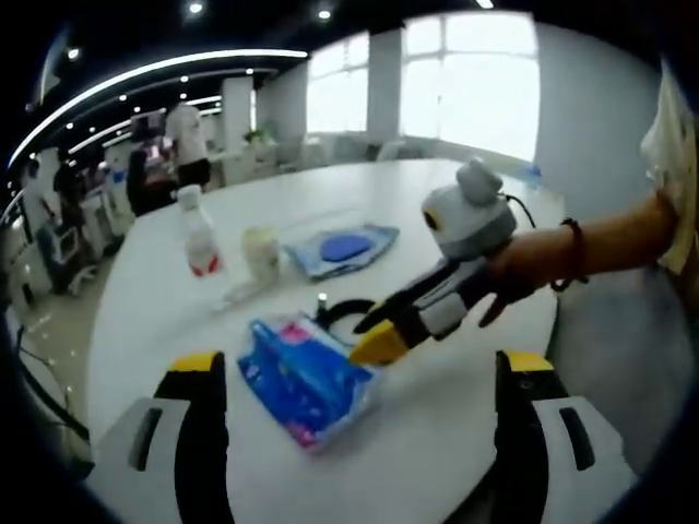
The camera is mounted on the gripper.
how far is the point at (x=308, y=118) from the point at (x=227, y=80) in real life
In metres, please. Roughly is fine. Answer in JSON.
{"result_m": 2.4}
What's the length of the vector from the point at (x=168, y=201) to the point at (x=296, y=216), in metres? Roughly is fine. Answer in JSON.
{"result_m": 2.0}
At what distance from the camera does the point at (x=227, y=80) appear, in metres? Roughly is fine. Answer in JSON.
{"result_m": 3.5}
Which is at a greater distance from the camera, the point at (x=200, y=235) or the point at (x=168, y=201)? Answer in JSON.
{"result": "point at (x=168, y=201)"}
